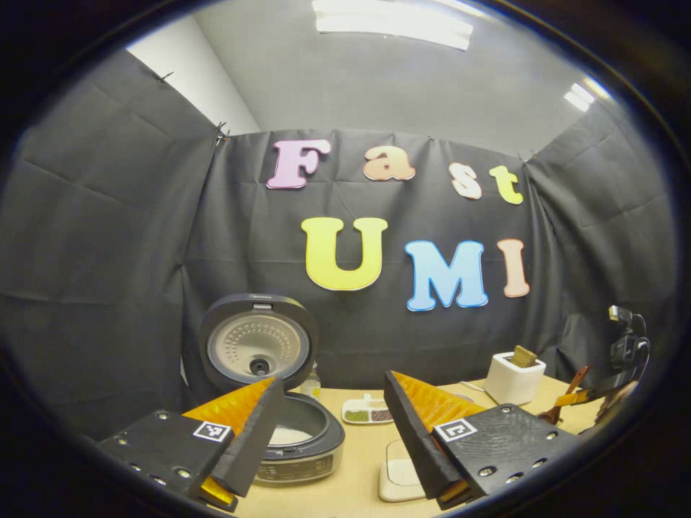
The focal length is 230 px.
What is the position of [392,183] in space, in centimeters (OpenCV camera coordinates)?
(23.2, -41.5, 105.0)

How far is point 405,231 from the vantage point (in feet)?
3.183

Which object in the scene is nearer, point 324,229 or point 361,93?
point 324,229

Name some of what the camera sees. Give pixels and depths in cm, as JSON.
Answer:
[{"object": "lid", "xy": [258, 344], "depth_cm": 45.1}]

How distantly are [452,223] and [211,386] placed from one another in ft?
4.652

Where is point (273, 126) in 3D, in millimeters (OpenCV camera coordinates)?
(-1032, -2246, 2764)

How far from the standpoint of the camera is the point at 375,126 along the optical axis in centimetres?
258.5

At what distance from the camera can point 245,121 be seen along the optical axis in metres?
2.307

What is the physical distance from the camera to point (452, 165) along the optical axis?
1.083 m

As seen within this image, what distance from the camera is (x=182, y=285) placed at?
845 millimetres

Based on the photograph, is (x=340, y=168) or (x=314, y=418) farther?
(x=340, y=168)

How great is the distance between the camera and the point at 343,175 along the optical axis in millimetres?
1072

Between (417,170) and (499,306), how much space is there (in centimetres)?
86.5

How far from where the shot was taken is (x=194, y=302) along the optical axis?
0.838 meters

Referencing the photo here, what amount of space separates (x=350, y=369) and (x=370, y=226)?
0.683 metres

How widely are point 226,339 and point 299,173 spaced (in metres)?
0.963

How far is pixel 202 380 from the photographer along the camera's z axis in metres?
0.774

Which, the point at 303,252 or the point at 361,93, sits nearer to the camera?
the point at 303,252
